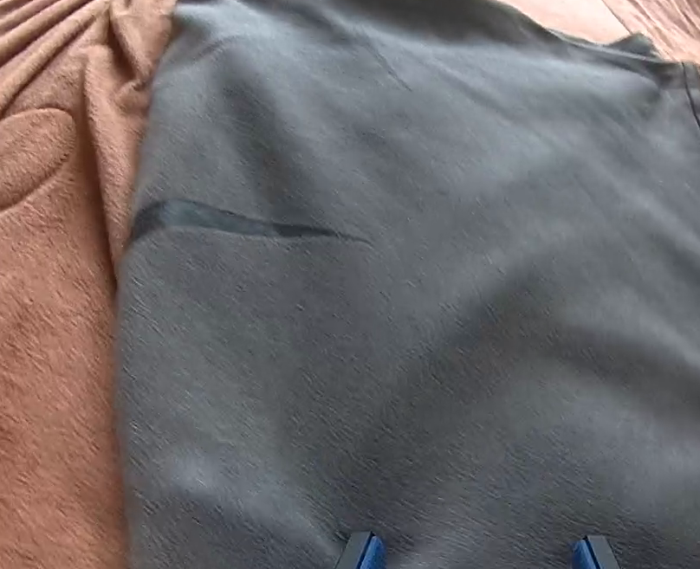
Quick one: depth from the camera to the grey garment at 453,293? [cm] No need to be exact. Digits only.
14
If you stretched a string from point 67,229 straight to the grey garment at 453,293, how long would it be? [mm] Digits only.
128
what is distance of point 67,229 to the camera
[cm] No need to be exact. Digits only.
16
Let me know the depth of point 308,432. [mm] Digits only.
121
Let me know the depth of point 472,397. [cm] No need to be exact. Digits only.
13
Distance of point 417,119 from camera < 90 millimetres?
No
